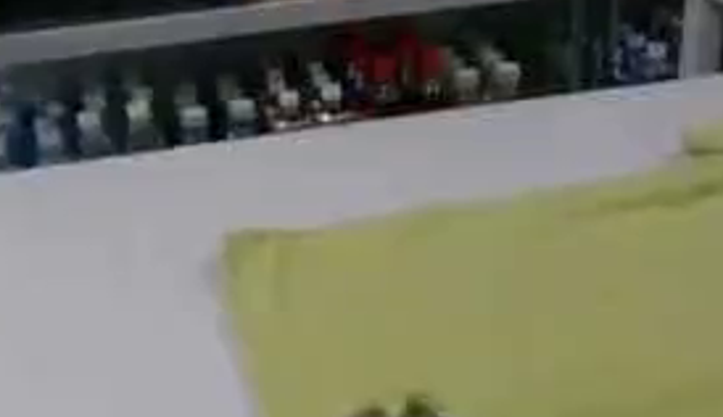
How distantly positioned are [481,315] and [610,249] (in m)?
0.087

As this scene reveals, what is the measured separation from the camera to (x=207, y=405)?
34.0cm

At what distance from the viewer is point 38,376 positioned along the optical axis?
36.4 cm

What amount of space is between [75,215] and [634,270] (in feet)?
1.027

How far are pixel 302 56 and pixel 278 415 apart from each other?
1223 mm

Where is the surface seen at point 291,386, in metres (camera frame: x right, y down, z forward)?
(-0.028, 0.071, 0.346)

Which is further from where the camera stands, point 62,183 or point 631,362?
point 62,183

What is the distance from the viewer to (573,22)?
128.7 cm

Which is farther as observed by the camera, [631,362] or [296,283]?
[296,283]

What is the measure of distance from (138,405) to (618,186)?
284mm

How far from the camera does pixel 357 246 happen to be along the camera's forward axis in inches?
17.46

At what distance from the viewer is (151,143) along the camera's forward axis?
132.6 cm

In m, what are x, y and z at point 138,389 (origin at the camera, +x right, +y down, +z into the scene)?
(-0.091, 0.074, 0.352)

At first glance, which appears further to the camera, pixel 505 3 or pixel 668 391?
pixel 505 3

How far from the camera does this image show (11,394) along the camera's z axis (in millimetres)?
354

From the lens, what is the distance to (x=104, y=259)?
45.5 cm

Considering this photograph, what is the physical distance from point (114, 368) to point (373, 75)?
3.420 feet

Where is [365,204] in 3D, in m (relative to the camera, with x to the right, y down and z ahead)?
(0.002, -0.002, 0.495)

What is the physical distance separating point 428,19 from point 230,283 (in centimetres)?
116.5

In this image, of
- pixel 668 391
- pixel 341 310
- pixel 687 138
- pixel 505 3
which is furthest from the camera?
pixel 505 3

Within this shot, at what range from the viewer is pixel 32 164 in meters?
1.297

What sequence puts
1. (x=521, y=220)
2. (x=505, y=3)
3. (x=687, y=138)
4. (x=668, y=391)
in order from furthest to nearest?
(x=505, y=3), (x=687, y=138), (x=521, y=220), (x=668, y=391)

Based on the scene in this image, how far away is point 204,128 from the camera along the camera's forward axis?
52.32 inches
